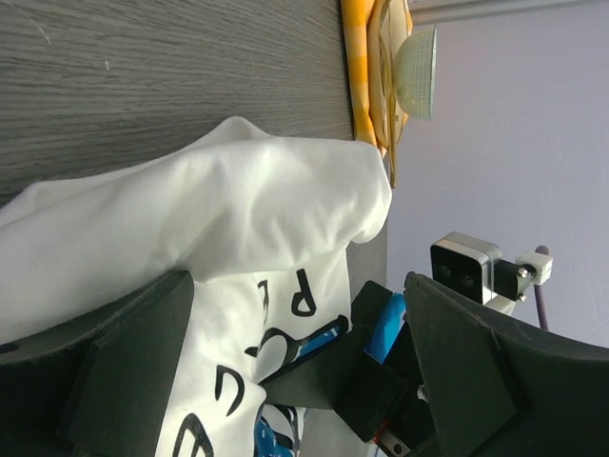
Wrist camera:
my fingertips and the cloth at (257, 211): how far apart (centimeters)? Just the number. Answer: 3.0
